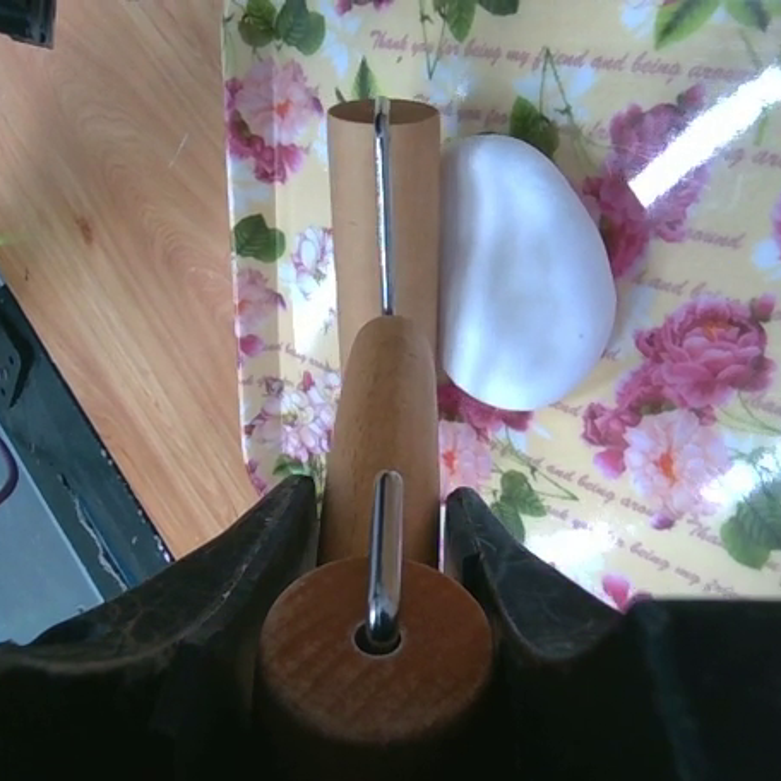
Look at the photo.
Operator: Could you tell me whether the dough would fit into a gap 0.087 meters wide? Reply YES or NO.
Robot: YES
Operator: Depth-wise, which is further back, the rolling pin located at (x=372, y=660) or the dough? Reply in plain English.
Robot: Of the pair the rolling pin located at (x=372, y=660) and the dough, the one farther out is the dough.
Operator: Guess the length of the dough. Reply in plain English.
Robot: In real life, the dough is about 0.071 meters long.
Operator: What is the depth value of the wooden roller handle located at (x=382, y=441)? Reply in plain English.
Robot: The camera's distance to the wooden roller handle located at (x=382, y=441) comes out to 0.140 meters.
